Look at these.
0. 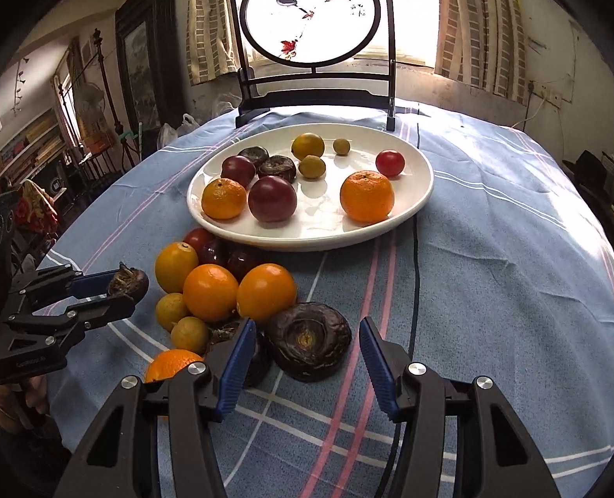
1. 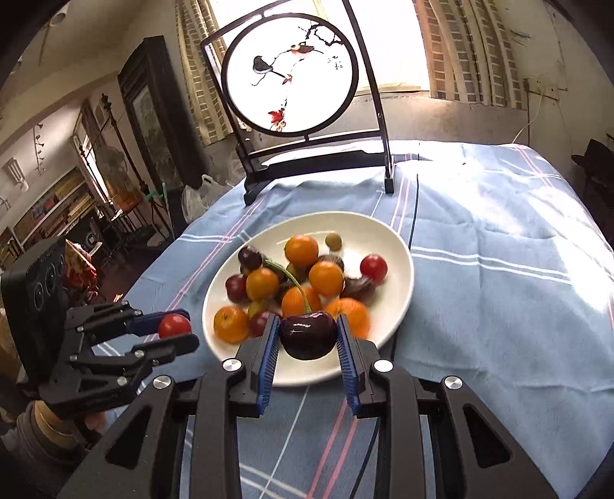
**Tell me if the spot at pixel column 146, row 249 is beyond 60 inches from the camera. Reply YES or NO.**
YES

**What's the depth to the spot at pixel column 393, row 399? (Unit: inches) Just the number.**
2.4

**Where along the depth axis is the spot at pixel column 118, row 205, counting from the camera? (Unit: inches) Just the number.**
90.2

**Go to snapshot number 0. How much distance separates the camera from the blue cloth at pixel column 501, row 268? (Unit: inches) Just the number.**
5.9

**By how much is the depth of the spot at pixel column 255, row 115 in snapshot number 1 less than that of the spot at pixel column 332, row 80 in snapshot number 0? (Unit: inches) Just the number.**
21.5

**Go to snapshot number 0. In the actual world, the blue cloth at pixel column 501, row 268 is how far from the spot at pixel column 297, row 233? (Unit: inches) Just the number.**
7.0

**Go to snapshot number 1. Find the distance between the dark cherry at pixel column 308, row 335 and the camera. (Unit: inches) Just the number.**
4.3

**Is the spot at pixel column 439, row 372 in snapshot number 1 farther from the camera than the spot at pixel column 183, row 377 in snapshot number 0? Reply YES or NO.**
YES

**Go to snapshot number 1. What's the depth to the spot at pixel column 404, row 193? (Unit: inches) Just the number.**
16.1

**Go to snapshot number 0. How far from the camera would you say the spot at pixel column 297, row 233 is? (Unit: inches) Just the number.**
7.8

